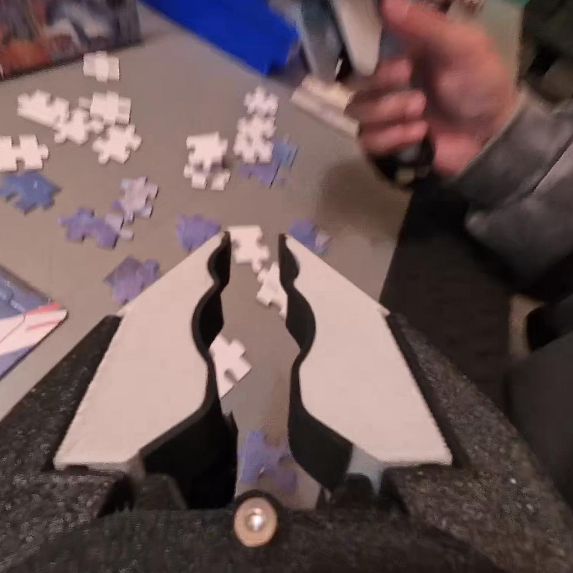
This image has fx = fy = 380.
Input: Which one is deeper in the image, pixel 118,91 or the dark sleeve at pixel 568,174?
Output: pixel 118,91
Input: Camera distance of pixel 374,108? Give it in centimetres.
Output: about 26 cm
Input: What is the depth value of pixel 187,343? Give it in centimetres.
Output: about 9 cm
